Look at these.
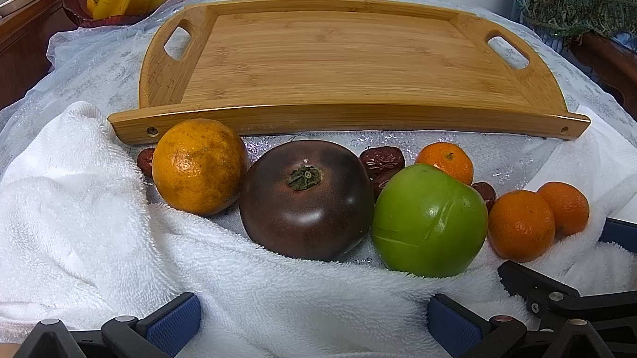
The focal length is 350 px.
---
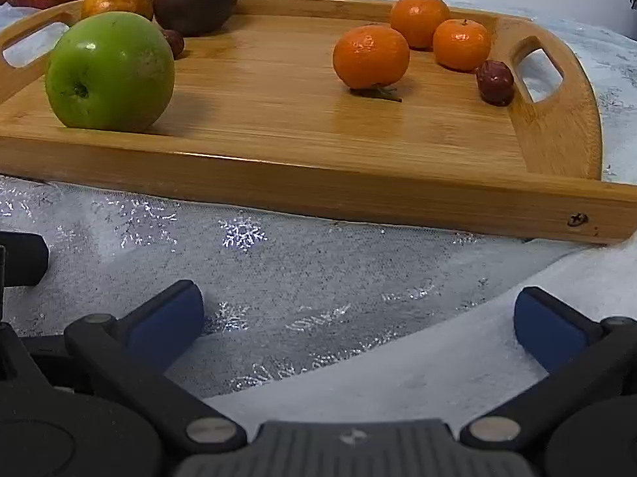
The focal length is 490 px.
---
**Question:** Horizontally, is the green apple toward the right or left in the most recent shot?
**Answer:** left

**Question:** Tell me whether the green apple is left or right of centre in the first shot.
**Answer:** right

